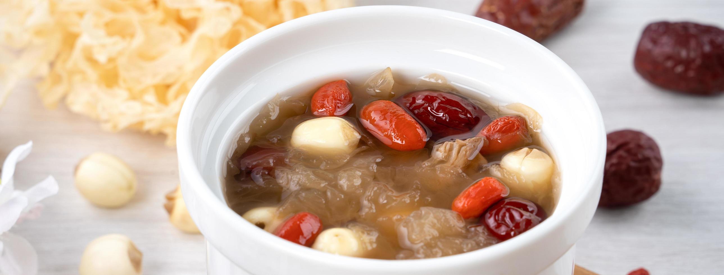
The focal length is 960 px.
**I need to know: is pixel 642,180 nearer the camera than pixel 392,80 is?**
No

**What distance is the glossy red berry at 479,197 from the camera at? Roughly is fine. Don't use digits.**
Twenty-three centimetres

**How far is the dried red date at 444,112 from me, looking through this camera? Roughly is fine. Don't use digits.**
Twenty-five centimetres

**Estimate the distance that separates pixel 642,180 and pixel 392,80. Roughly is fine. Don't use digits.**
Eleven centimetres

